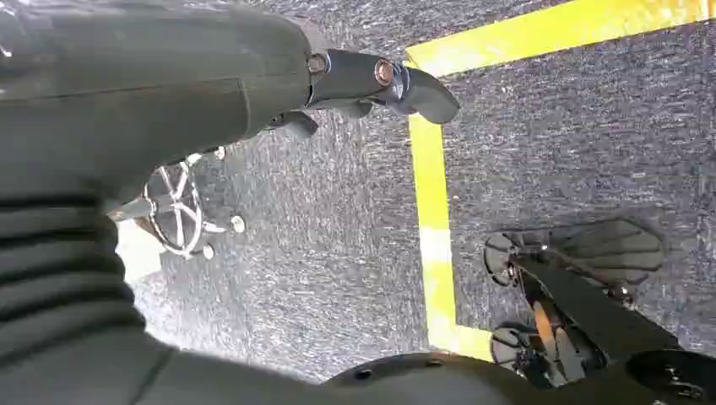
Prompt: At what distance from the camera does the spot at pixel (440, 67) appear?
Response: 44.2 centimetres.

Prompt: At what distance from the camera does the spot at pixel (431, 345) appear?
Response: 49.5 centimetres.

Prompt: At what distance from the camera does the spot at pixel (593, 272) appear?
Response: 37.6 centimetres.

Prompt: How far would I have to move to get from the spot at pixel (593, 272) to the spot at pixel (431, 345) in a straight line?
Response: 22.7 centimetres.

